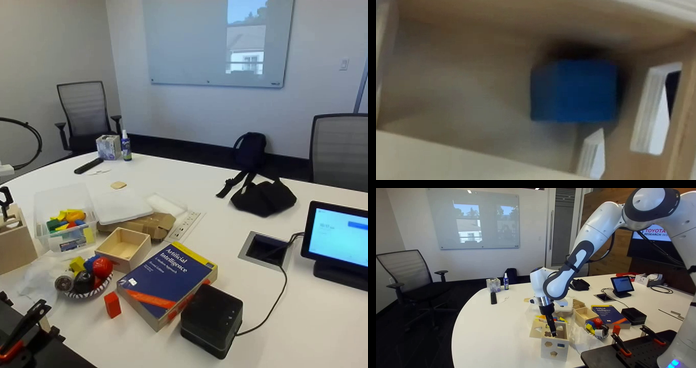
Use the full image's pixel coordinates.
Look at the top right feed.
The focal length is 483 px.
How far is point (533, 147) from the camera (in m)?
0.292
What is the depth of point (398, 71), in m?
0.274
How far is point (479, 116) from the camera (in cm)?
28.4
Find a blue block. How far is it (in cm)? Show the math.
Pixel: (577, 90)
Opposite edges: (575, 60), (575, 123)
Size in pixels = 123 - 60 = 63 px
Real size: about 3.1 cm
Depth = focal length * real size / size in pixels = 483 * 3.1 / 63 = 23.8 cm
